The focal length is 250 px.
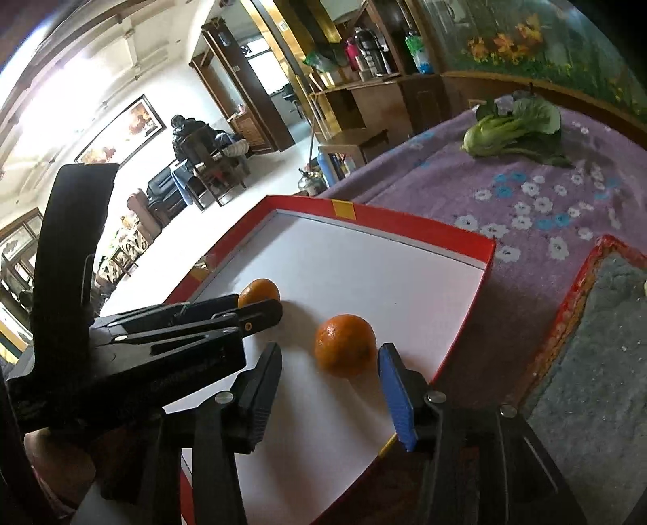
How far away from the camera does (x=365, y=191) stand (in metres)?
0.284

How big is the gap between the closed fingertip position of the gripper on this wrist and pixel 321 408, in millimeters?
36

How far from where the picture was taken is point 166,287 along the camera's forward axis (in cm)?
208.4

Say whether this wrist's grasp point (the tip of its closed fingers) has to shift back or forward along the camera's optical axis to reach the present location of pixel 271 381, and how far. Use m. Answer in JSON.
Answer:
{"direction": "back", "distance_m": 0.030}

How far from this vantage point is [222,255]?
0.895 ft

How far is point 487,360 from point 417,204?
17.5 centimetres

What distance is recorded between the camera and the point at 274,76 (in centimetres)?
304.2

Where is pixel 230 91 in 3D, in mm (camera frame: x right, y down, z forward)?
(-1619, -3305, 2986)

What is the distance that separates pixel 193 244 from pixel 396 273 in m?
2.724

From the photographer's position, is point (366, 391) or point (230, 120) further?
point (230, 120)

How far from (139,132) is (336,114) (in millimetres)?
3823

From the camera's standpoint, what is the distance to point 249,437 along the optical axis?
63 millimetres

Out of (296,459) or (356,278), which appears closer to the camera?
(296,459)

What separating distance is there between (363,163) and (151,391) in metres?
1.326

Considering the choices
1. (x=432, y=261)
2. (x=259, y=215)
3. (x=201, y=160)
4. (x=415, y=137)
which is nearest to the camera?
(x=432, y=261)

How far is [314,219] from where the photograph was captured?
25.9 cm

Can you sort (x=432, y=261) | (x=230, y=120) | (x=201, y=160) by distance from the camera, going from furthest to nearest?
(x=230, y=120)
(x=201, y=160)
(x=432, y=261)

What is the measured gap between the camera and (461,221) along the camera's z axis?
19.9cm

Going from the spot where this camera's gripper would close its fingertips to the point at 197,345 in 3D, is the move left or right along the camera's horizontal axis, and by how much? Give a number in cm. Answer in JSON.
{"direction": "left", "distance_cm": 4.8}

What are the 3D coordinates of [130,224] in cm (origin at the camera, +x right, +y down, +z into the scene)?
(-328.1, -105.0, 310.5)

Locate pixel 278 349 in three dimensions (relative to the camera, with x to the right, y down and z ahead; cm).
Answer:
(-2.3, 3.0, 11.7)

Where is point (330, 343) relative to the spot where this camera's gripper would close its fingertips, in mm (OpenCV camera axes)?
(1, -8, -6)

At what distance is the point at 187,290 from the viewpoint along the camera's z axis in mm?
254

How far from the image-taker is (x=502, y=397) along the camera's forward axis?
4.04 inches

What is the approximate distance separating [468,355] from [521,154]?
29.1 cm

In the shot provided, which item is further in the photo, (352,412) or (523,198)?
(523,198)

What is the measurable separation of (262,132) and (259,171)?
76.2 centimetres
